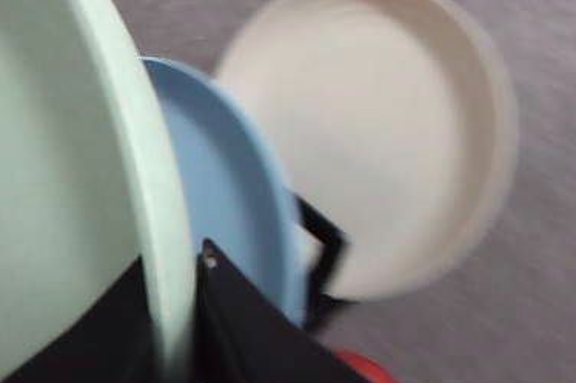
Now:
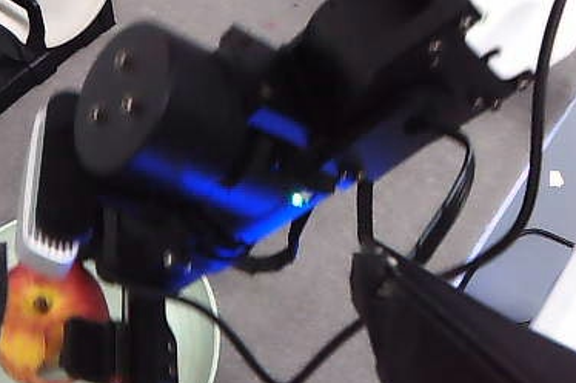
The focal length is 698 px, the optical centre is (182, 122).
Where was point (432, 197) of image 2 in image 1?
out of view
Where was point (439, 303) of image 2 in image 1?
on the gripper
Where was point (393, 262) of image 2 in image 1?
on the gripper
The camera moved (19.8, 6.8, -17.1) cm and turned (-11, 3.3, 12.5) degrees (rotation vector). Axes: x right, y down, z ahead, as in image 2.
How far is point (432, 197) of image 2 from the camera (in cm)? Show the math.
Match in image 1: out of view, so can't triangulate
Estimated depth ≈ 53.9 cm
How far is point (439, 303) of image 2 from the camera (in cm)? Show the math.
Match in image 1: it moves with the camera, so can't triangulate
Estimated depth ≈ 10.3 cm
